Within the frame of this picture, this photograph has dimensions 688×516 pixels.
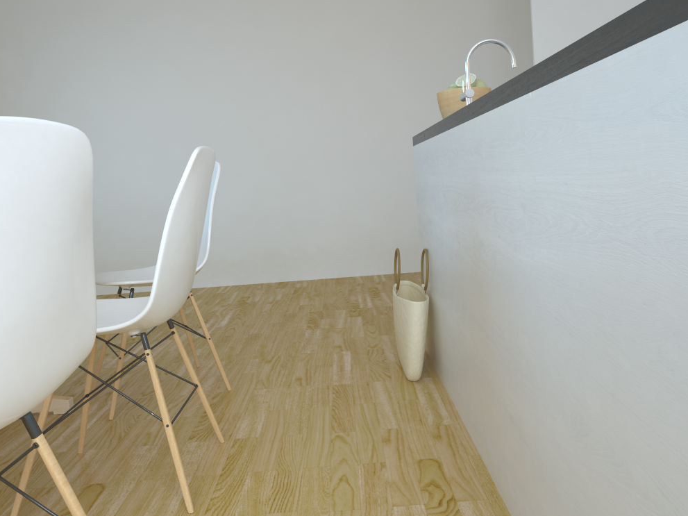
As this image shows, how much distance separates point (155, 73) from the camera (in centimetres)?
478

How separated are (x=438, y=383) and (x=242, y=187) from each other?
300cm

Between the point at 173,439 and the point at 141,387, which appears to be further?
the point at 141,387

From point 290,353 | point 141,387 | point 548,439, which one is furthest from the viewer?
point 290,353

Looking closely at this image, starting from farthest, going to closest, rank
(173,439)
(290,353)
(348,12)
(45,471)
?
1. (348,12)
2. (290,353)
3. (45,471)
4. (173,439)

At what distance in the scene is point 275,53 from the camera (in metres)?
4.76

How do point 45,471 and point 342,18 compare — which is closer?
point 45,471

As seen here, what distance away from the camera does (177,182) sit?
16.0ft

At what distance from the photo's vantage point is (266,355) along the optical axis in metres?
2.88

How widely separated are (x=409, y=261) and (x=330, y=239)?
0.67 metres

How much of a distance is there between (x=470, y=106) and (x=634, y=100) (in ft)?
2.75

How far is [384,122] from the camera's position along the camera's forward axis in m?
4.84

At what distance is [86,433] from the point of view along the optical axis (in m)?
2.10

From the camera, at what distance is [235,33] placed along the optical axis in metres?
4.74

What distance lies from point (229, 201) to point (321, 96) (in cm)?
111

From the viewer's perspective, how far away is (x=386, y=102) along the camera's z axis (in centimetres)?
482

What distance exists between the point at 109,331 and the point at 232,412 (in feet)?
2.68

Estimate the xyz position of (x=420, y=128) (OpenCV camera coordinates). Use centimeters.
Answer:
(61, -104, 485)

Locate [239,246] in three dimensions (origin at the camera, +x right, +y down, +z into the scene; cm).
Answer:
(-84, -10, 495)

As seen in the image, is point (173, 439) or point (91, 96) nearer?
point (173, 439)

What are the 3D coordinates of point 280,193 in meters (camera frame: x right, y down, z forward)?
(-0.51, -0.52, 4.90)

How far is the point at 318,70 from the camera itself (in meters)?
4.79

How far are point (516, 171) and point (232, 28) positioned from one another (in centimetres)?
412
